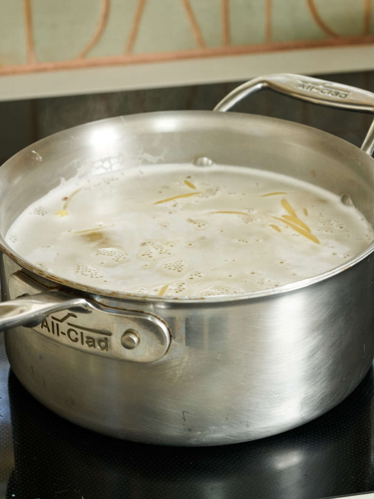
viewer distance to the all-clad branding on handle located at (91, 324) - 60.6 centimetres
viewer distance to the surface at (234, 202) - 84.4 centimetres
viewer distance to the surface at (64, 158) - 83.2 centimetres
